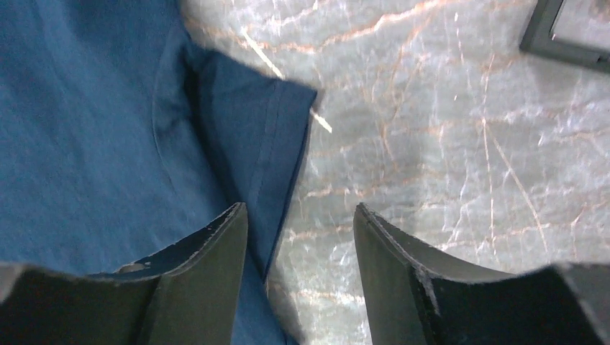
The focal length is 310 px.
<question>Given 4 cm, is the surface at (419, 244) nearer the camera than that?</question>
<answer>Nope</answer>
